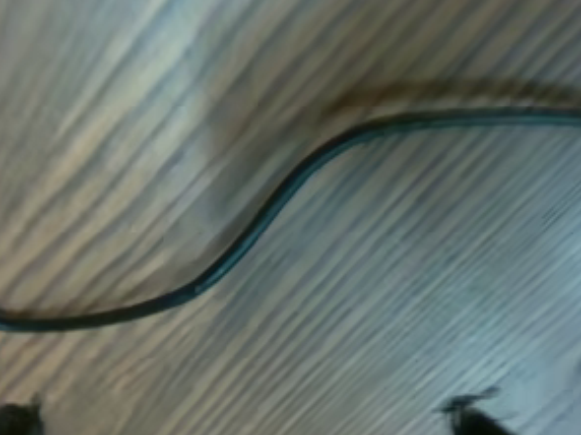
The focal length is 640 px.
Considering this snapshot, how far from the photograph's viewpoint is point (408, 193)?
186mm

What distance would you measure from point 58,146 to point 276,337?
3.57 inches

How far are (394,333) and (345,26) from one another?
9.5cm

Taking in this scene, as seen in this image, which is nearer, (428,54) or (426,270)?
(428,54)

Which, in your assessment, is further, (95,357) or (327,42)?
(95,357)

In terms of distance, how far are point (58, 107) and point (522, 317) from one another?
15.2 centimetres

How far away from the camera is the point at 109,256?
200 millimetres

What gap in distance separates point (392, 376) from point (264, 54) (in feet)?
0.36

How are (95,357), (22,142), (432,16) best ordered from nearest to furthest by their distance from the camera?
(432,16) < (22,142) < (95,357)

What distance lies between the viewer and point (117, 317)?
0.649 ft

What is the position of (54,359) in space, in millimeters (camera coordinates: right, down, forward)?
(-82, 49, 217)

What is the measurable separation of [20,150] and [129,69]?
0.143ft

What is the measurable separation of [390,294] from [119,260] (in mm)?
86

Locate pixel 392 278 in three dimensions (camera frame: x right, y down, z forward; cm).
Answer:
(3.1, 1.8, 19.6)

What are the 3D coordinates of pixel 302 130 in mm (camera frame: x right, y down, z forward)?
(3, -25, 181)

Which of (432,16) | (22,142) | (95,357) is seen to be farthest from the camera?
(95,357)

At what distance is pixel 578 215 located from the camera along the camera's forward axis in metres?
0.18

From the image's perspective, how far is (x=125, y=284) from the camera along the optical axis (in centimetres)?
20.3

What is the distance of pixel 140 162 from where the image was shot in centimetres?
18.8

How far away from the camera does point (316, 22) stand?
0.17 meters

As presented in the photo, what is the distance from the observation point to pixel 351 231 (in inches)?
7.53

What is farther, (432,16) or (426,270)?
(426,270)

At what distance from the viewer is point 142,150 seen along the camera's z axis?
0.19 m
